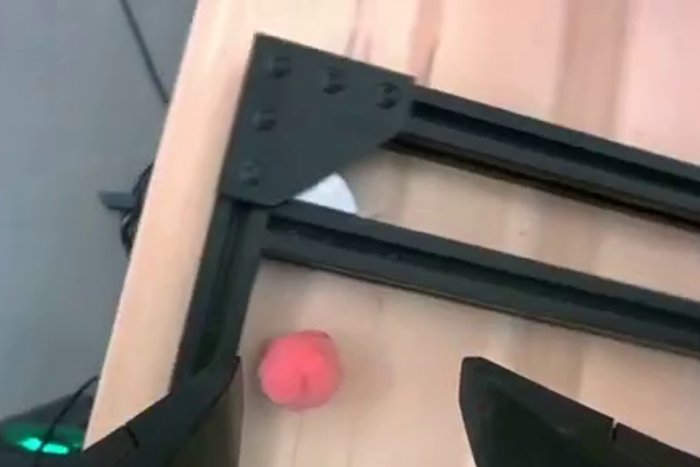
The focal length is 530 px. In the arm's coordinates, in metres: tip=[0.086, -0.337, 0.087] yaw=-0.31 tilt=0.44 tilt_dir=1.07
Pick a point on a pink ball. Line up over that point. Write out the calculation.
Pink ball: pixel (297, 363)
Going straight down, the gripper lands at: (324, 361)
Error right in the image: about -0.010 m
Error up in the image: about -0.001 m
Image right, in the arm's axes = (cos(yaw), sin(yaw)) = (cos(-0.31), sin(-0.31)) = (0.952, -0.305)
Image up, in the arm's axes = (-sin(yaw), cos(yaw)) = (0.305, 0.952)
Move = error right * image right + error up * image up = -0.010 * (0.952, -0.305) + (-0.001) * (0.305, 0.952) = (-0.010, 0.002) m
Target = tip + move = (0.086, -0.337) + (-0.010, 0.002) = (0.076, -0.335) m
Length of the move = sqrt((-0.010)^2 + 0.002^2) = 0.010 m
Already lined up (within 0.02 m)? 0.010 < 0.02, so yes
